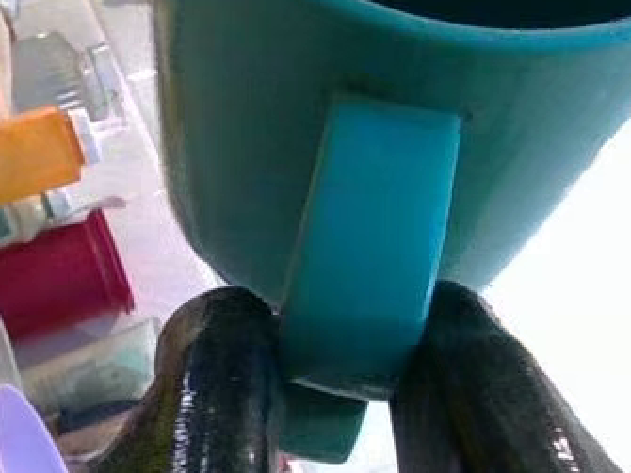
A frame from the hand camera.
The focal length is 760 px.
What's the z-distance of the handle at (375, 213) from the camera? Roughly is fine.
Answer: 0.08 m
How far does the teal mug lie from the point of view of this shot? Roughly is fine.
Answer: 0.08 m
